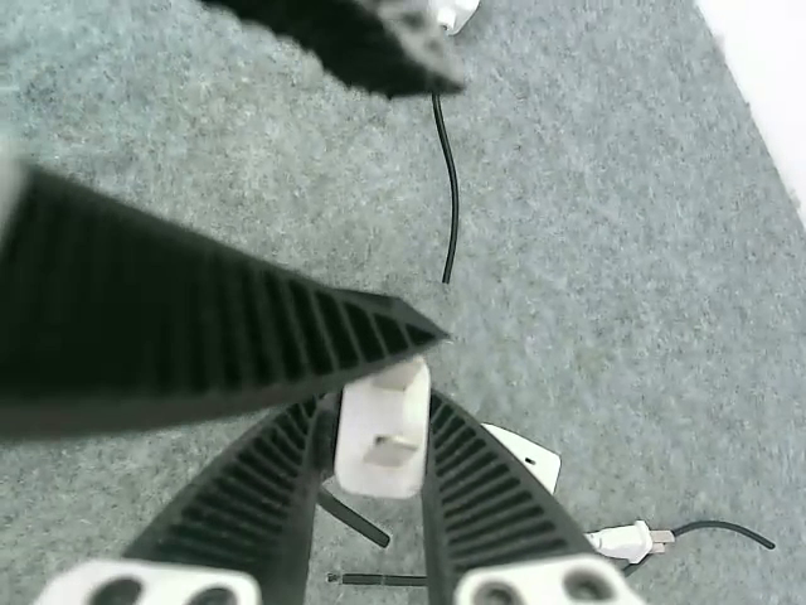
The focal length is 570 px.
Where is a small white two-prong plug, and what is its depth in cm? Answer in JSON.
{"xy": [631, 542], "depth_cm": 28.5}
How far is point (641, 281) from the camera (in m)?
0.336
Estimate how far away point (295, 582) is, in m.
0.085
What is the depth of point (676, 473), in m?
0.325
